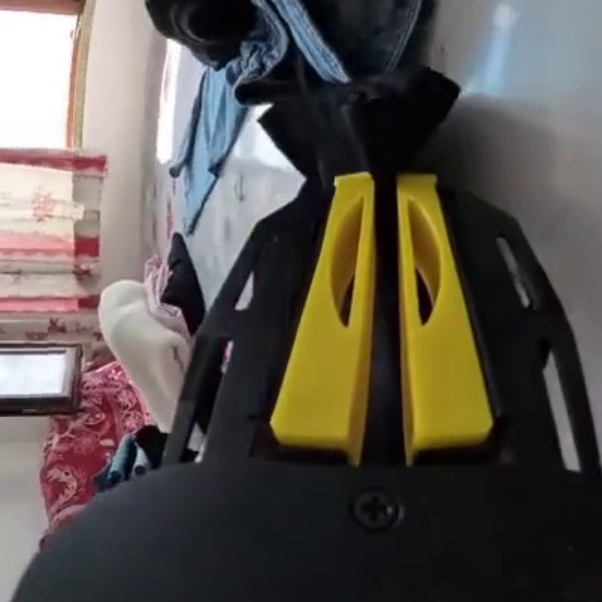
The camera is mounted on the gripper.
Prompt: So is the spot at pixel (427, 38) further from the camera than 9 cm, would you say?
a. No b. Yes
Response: b

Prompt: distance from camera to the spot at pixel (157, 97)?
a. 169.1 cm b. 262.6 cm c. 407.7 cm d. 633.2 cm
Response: a

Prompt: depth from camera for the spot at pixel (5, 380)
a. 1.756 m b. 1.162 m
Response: a

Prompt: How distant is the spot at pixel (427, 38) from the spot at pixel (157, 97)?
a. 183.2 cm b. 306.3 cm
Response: a

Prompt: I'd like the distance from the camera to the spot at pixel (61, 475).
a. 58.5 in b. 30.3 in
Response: a

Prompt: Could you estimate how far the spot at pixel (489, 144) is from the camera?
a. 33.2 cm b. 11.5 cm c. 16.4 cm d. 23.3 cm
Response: c

